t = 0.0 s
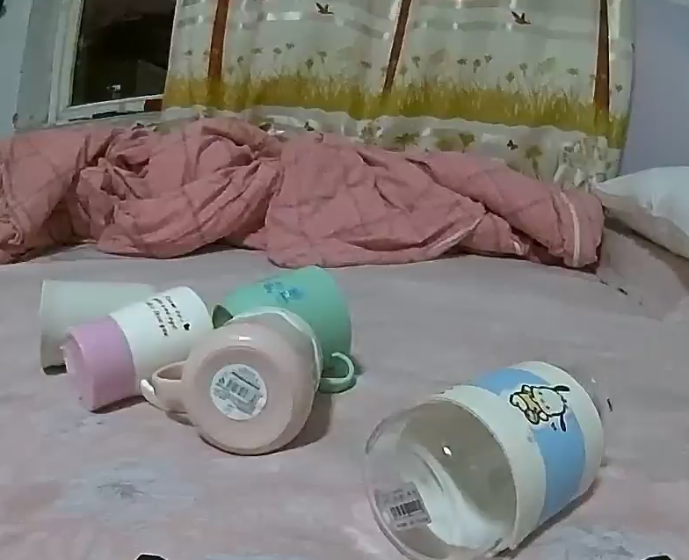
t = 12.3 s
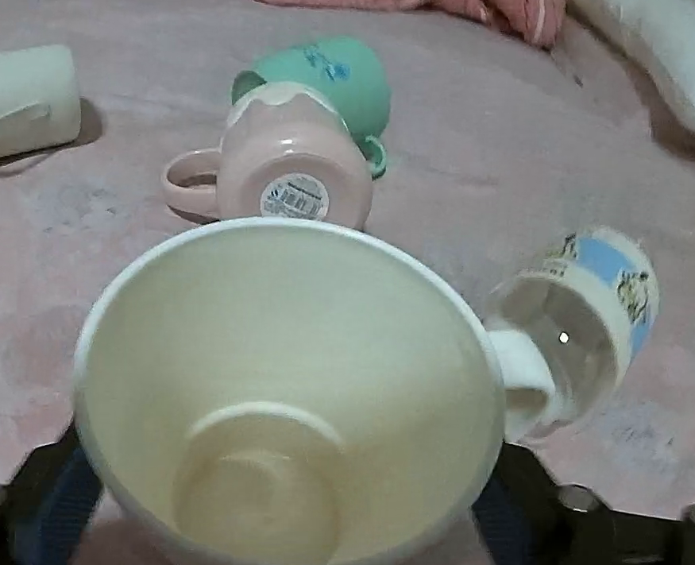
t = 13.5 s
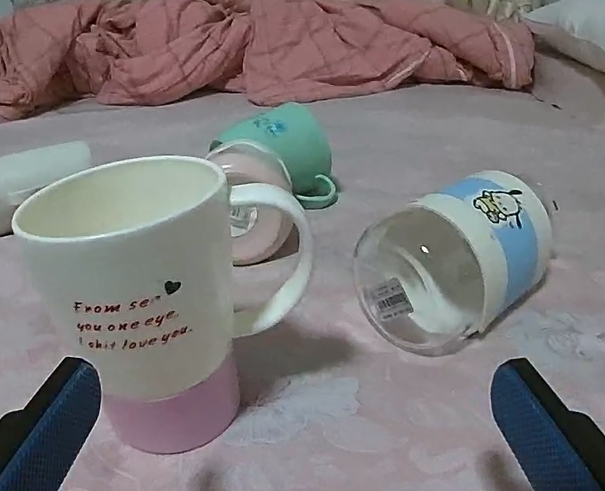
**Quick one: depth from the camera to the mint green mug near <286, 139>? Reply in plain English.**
Maybe 0.406 m.

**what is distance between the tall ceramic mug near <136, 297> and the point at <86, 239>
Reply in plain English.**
roughly 0.024 m

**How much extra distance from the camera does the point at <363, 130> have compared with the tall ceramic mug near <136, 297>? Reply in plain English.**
0.538 m farther.

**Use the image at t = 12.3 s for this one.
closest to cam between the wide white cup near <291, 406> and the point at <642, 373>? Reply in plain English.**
Going with the wide white cup near <291, 406>.

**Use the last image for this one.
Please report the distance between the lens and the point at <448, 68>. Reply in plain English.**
Around 1.031 m.

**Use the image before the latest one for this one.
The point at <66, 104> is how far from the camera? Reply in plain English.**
The point at <66, 104> sits about 0.260 m away.

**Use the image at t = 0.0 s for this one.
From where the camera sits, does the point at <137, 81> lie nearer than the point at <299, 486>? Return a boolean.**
False

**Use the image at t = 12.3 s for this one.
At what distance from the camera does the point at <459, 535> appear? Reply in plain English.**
The depth is 0.163 m.

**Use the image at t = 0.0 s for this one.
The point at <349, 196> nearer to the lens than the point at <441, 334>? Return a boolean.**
False

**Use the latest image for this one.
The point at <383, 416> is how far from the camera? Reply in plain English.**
Maybe 0.185 m.

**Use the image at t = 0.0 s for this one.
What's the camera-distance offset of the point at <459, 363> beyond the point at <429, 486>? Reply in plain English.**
0.270 m farther.

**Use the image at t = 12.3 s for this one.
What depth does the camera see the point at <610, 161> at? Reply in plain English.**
It's roughly 0.526 m from the lens.

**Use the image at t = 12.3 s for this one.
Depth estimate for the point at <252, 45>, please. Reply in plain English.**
It's roughly 0.515 m from the lens.

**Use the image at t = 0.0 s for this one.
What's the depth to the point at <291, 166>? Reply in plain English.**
The point at <291, 166> sits about 1.119 m away.

